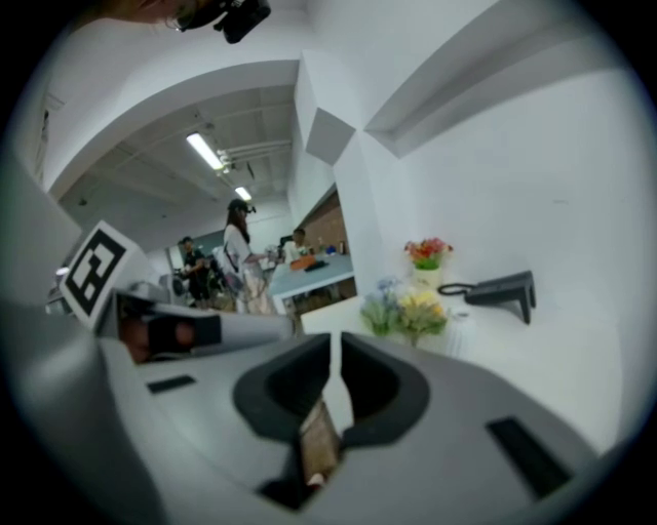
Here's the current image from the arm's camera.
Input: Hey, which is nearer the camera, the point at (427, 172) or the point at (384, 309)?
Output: the point at (384, 309)
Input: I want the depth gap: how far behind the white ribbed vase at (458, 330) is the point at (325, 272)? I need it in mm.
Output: 1042 mm
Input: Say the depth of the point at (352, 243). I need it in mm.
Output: 967 mm
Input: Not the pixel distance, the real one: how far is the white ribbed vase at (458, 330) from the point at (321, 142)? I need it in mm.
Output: 983 mm
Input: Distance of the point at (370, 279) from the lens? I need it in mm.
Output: 846 mm
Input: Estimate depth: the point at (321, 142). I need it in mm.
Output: 744 mm
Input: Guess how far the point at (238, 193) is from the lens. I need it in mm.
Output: 4182 mm
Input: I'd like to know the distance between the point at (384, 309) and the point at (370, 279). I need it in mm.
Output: 489 mm
